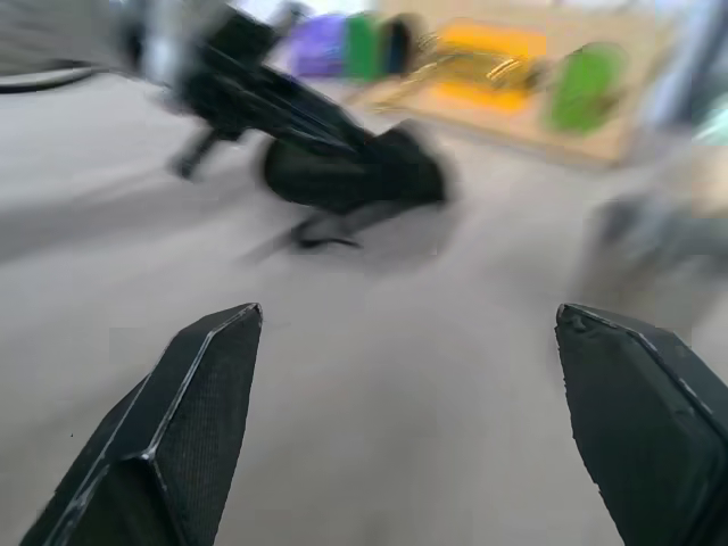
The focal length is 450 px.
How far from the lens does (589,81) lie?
1.301ft

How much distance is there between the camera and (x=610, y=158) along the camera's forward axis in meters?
0.436

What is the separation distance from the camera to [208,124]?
0.270 meters

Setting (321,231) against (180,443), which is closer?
(180,443)

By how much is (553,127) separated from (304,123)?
0.927ft

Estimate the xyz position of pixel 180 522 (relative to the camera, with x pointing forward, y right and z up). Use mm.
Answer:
(61, -25, -34)

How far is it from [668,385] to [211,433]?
0.227ft

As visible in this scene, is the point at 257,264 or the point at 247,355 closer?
the point at 247,355

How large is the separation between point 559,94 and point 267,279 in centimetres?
32.9

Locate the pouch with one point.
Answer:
(352, 170)

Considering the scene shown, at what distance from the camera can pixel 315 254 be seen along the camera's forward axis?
10.96 inches

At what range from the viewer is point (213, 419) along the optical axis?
71 millimetres

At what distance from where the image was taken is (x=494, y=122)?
18.05 inches

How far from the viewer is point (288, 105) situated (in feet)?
0.827

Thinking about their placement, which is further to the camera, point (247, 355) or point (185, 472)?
point (247, 355)

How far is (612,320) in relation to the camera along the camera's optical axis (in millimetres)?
81

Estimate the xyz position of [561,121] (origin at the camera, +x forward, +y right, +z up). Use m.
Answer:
(0.422, 0.190, 0.142)
